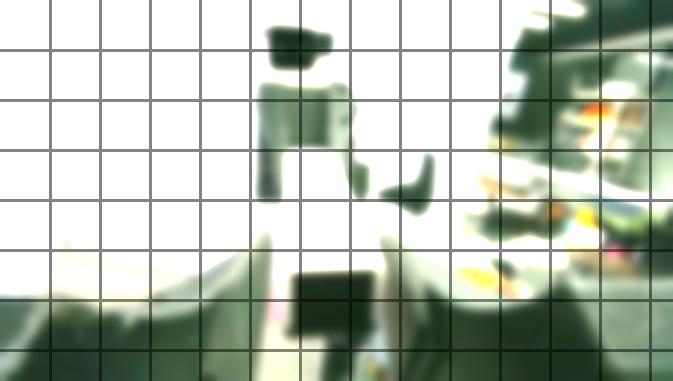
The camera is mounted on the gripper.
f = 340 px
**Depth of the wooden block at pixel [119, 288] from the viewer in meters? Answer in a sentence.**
The wooden block at pixel [119, 288] sits about 0.741 m away.

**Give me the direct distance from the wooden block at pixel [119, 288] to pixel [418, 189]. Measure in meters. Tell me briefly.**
Straight line: 0.668 m.

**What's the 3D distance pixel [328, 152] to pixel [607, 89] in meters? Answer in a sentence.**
I'd say 5.671 m.

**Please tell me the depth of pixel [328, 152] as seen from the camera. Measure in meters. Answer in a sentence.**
The depth is 0.248 m.

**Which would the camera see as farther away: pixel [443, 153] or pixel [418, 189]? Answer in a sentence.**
My answer is pixel [443, 153].

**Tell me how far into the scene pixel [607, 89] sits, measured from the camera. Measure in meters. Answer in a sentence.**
It's about 4.457 m away.

